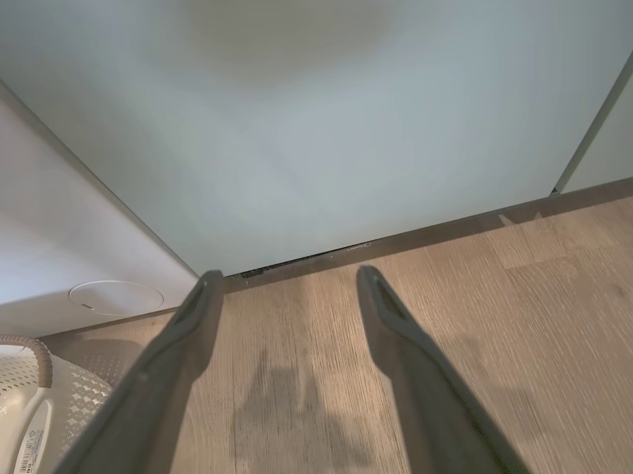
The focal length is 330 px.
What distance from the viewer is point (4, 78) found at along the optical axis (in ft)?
0.540

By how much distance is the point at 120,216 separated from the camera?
0.903 ft

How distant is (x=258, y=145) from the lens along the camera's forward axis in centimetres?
24.2

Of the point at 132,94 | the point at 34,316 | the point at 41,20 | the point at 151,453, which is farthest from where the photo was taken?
the point at 34,316

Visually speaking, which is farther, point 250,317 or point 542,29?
point 250,317

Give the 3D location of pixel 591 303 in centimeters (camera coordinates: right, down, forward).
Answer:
(32.3, 7.9, 39.4)

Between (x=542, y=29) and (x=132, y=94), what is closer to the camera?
(x=132, y=94)

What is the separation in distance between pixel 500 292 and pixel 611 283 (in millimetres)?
128

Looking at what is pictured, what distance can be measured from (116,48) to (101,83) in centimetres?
2.6

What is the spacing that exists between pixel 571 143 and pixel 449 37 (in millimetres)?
193

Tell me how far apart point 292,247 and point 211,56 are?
220 mm

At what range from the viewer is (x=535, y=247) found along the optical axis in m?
0.443

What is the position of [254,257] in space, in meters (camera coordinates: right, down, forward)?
(-0.071, 0.024, 0.369)

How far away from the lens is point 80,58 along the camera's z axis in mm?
167

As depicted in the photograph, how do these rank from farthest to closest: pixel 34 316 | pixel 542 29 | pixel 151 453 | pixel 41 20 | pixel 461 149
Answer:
pixel 34 316 → pixel 461 149 → pixel 542 29 → pixel 41 20 → pixel 151 453

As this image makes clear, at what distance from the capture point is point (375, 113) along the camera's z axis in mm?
241

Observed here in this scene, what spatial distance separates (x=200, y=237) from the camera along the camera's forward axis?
1.052 ft

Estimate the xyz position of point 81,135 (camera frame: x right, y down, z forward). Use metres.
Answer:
(-0.159, -0.069, 0.204)

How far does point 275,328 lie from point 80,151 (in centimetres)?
31.0

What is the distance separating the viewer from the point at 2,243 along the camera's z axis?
0.271 m

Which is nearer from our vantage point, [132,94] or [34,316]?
[132,94]

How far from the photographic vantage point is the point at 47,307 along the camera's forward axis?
14.98 inches

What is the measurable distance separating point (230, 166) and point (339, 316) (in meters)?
0.258
